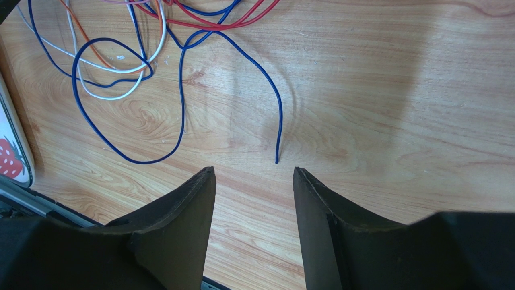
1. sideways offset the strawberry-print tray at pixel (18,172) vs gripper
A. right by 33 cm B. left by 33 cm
B. left by 33 cm
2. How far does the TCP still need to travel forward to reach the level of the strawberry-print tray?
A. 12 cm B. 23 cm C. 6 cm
A. 12 cm
